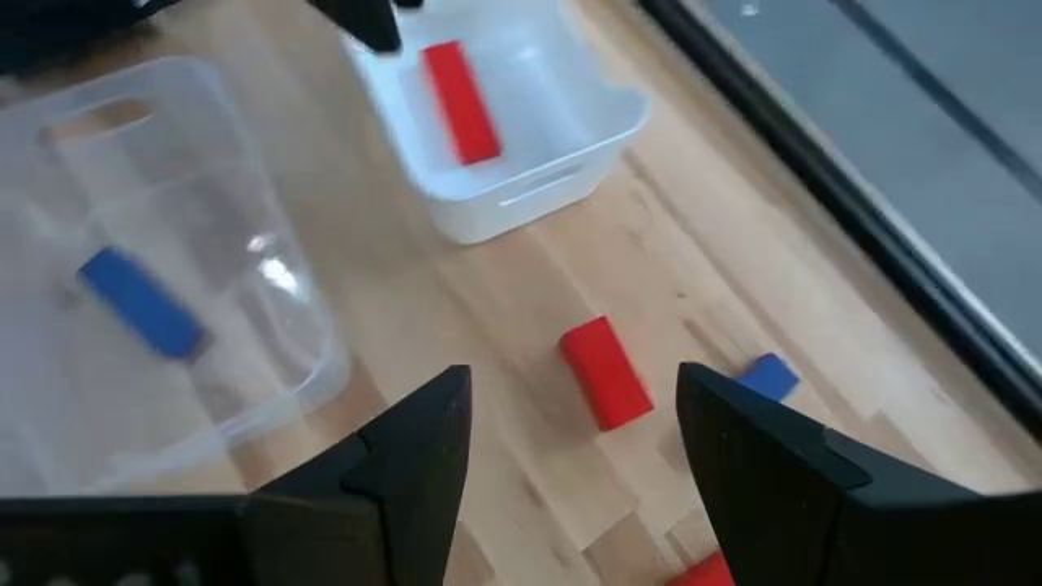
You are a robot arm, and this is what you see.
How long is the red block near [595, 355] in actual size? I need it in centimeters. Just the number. 5.9
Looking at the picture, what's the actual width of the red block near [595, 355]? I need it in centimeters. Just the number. 3.0
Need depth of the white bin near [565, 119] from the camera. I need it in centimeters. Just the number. 38.1
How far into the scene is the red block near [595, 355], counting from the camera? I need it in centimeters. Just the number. 30.1
